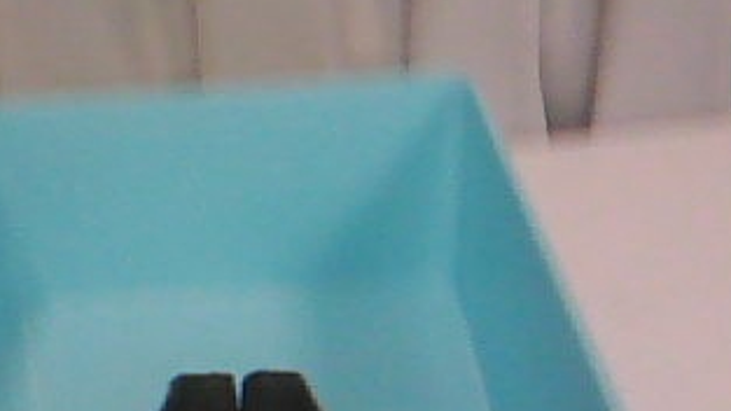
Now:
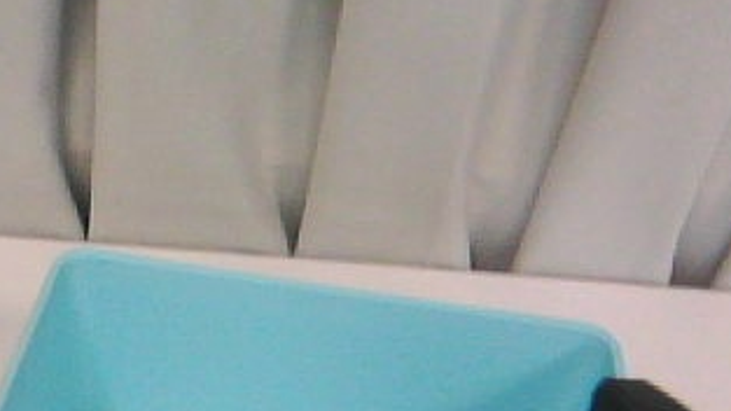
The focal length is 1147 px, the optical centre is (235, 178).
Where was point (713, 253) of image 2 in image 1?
[580, 102]
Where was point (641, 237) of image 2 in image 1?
[508, 83]
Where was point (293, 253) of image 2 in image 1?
hidden
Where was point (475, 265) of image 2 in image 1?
hidden
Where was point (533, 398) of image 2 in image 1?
[420, 168]
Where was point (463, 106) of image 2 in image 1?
out of view
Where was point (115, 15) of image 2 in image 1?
out of view
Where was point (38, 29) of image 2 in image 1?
out of view
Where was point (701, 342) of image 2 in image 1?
[585, 163]
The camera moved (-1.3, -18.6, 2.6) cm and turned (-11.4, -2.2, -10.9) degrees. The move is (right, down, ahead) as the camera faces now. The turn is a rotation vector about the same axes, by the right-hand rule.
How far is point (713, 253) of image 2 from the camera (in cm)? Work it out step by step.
In image 1: (580, 102)
Lens distortion: small
With the camera's turn undone = (580, 102) rotated by (11.4, 2.2, 10.9) degrees = (670, -60)
Disparity in y = -60 - 253 = -313 px
Pixels from centre = -60 - 178 = -238 px
Depth = (focal length * move down - pixels from centre * move ahead) / disparity = (1147 * (-18.6) - (-238) * 2.6) / (-313) = (-21334.2 - (-618.8)) / (-313) = -20715.4 / (-313) = 66.2 cm
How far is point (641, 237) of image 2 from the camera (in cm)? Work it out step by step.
In image 1: (508, 83)
Lens distortion: small
With the camera's turn undone = (508, 83) rotated by (11.4, 2.2, 10.9) degrees = (601, -94)
Disparity in y = -94 - 237 = -331 px
Pixels from centre = -94 - 178 = -272 px
Depth = (focal length * move down - pixels from centre * move ahead) / disparity = (1147 * (-18.6) - (-272) * 2.6) / (-331) = (-21334.2 - (-707.2)) / (-331) = -20627 / (-331) = 62.3 cm
